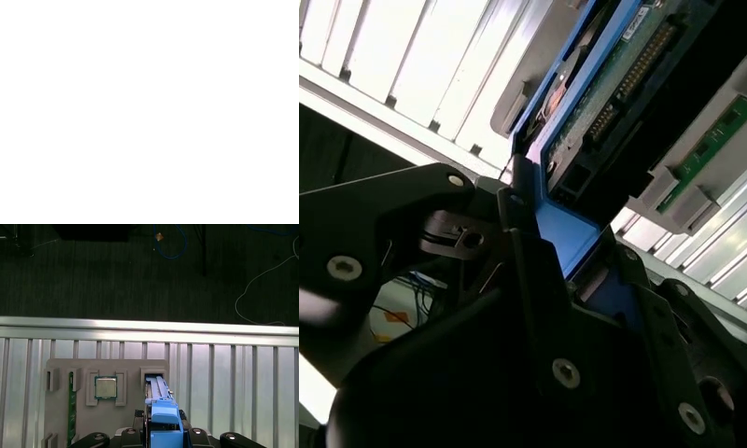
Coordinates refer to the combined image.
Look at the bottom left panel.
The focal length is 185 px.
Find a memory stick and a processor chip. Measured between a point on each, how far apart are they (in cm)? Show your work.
Memory stick: at (71, 406), depth: about 29.1 cm
Processor chip: at (105, 387), depth: about 29.7 cm
Gap in the image plane: about 5.9 cm
Depth gap = 29.7 - 29.1 = 0.6 cm
Distance = sqrt(gap in the image plane^2 + depth gap^2) = sqrt(5.9^2 + 0.6^2) = 5.9 cm
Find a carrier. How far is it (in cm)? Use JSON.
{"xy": [163, 420], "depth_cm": 12.3}
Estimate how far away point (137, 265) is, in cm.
116.4
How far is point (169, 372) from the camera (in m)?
0.320
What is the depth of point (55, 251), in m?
1.143
